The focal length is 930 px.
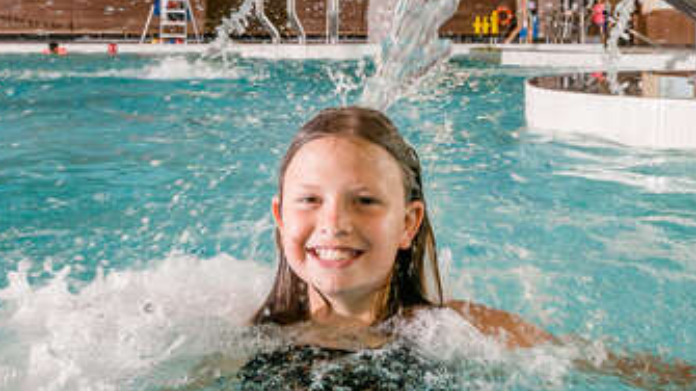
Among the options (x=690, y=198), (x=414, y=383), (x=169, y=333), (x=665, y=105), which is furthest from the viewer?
(x=665, y=105)

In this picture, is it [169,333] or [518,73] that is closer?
[169,333]

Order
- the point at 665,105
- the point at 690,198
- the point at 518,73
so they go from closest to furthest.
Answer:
the point at 690,198
the point at 665,105
the point at 518,73

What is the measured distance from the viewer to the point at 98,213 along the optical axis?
153 inches

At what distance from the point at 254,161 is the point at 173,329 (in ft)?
9.83

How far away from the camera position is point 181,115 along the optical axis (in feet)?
24.1

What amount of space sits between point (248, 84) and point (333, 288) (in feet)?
28.3

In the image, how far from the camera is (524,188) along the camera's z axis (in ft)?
14.7

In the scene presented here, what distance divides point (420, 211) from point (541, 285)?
48.4 inches

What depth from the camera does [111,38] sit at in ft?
71.9

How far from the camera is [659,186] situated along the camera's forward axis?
14.4 feet

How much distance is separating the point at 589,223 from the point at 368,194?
2293 millimetres

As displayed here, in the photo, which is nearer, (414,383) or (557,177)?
(414,383)

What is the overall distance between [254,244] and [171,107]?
4.74 m

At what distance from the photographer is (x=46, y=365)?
200 cm

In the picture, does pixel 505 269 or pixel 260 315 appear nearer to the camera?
pixel 260 315

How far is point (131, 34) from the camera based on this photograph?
22.7m

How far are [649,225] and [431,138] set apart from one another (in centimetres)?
255

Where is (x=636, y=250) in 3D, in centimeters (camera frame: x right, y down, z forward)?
(100, 19, 338)

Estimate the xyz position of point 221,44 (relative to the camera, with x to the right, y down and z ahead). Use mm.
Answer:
(-2540, -3012, 18414)

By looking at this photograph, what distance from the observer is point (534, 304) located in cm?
283

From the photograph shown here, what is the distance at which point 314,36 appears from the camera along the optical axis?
24.1 m

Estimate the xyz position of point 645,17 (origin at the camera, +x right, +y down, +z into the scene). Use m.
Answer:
(5.82, -3.51, 19.03)
